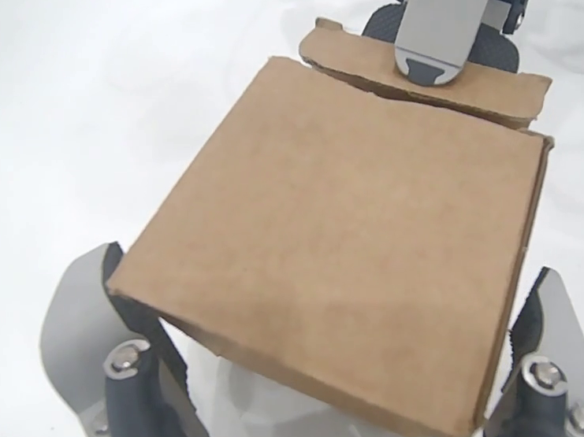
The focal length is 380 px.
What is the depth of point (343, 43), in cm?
12.3
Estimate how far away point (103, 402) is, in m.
0.08
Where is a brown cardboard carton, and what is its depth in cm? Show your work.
Position in the image: (340, 242)
Endpoints: (180, 179), (519, 268)
Size in pixels = √((519 − 180)² + (268 − 179)²) = 350 px
Real size ≈ 8.9 cm
Distance = focal length × real size ÷ size in pixels = 380 × 8.9 ÷ 350 = 9.7 cm
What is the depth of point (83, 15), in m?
0.25
